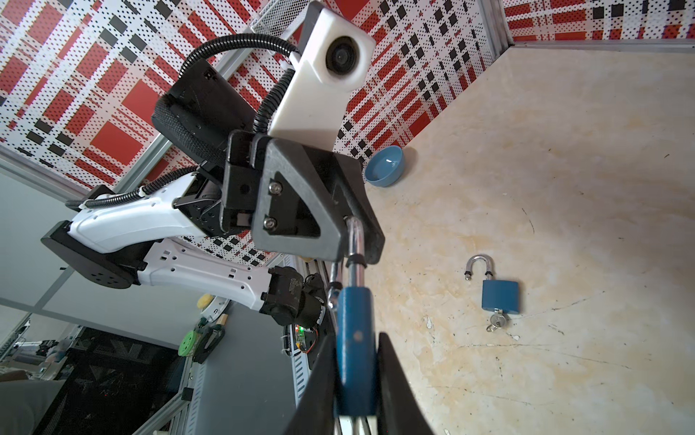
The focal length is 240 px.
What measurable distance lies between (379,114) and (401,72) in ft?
0.372

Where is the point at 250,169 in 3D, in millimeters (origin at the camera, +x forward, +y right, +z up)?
(155, -65, 26)

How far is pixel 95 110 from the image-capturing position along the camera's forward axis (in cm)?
51.1

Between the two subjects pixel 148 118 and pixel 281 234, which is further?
pixel 148 118

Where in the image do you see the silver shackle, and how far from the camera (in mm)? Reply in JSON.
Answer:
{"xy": [354, 241], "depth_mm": 100}

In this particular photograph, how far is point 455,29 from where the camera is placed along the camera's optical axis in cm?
64.6

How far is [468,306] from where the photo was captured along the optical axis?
371 millimetres

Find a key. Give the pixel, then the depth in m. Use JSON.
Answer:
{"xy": [496, 322], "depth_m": 0.334}

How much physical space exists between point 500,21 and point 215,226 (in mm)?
816

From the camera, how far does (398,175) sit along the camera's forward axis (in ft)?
2.017

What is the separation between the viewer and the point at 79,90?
48.9 cm

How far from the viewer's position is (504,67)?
24.11 inches

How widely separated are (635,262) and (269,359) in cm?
65.1

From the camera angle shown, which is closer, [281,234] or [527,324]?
[281,234]

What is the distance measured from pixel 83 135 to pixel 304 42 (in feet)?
2.204

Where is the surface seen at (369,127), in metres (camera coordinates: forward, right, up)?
(0.706, 0.050, 0.230)

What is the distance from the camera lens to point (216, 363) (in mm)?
687

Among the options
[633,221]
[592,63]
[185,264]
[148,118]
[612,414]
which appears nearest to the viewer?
[612,414]

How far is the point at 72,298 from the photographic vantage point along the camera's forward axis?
0.721 m

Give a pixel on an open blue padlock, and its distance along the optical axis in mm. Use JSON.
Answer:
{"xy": [500, 295], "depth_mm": 339}
